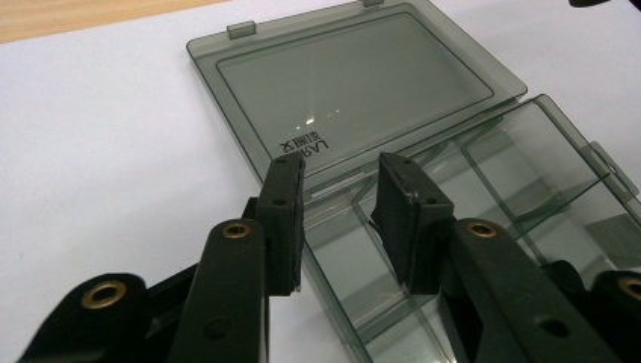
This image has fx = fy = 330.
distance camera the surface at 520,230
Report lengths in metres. 0.221 m.
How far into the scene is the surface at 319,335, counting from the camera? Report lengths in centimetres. 17.2 cm.
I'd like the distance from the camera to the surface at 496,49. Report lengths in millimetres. 292 mm.
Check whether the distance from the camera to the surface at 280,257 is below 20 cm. Yep.
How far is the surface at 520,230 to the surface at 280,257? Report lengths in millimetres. 201 mm.
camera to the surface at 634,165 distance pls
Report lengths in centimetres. 27.1 cm.
